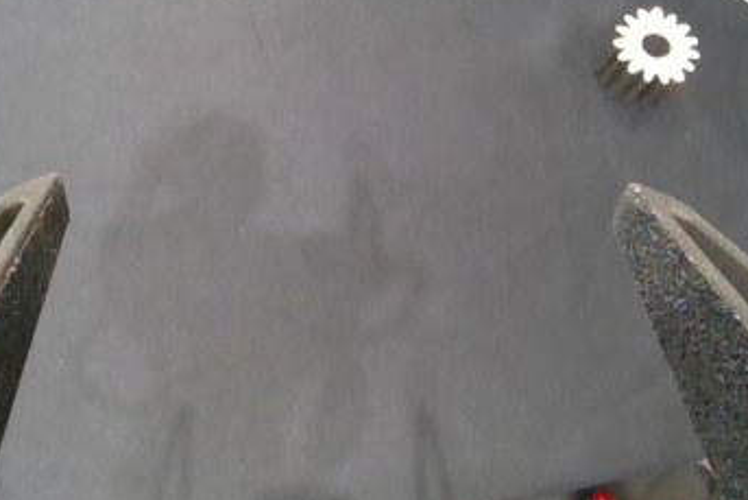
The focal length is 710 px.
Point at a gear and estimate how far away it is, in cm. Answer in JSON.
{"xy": [648, 62], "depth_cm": 35.1}
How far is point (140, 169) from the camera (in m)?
0.359
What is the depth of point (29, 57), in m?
0.378
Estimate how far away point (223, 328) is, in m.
0.335
